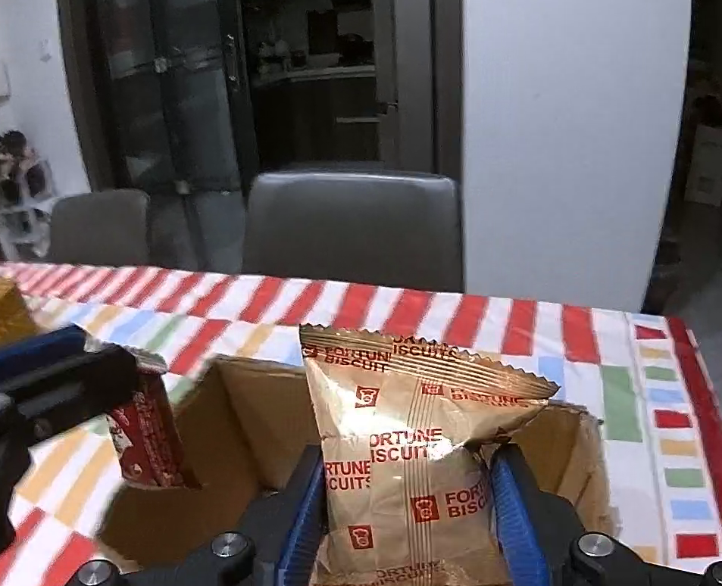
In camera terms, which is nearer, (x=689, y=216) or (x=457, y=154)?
(x=457, y=154)

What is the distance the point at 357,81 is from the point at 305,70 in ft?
1.312

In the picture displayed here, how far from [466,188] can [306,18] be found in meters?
2.821

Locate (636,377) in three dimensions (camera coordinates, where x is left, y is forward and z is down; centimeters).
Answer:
(-29.1, 42.9, 8.6)

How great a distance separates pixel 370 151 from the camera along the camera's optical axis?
3.392m

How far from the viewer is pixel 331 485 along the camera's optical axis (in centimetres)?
10.1

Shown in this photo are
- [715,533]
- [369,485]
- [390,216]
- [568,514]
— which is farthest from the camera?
[390,216]

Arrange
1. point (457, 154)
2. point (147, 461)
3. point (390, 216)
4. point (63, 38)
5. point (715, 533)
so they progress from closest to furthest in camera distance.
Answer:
point (147, 461)
point (715, 533)
point (390, 216)
point (457, 154)
point (63, 38)

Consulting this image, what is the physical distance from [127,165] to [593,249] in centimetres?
183.0

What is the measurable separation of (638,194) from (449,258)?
0.790 meters

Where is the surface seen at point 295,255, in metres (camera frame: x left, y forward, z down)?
(0.108, 0.761, -0.062)

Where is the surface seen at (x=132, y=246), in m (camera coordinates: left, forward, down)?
(0.427, 0.799, -0.092)

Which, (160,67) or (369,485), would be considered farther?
(160,67)

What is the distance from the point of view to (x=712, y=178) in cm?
250.8

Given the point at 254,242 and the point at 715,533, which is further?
the point at 254,242

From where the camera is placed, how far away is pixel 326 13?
125.12 inches

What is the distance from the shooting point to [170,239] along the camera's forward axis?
1.942m

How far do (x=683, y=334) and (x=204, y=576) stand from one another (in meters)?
0.591

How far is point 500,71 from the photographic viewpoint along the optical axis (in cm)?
107.7

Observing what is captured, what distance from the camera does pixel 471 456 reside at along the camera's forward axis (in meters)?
0.096

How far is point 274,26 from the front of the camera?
3.325 meters

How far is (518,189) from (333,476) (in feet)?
4.138

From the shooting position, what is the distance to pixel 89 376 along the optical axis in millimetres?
108
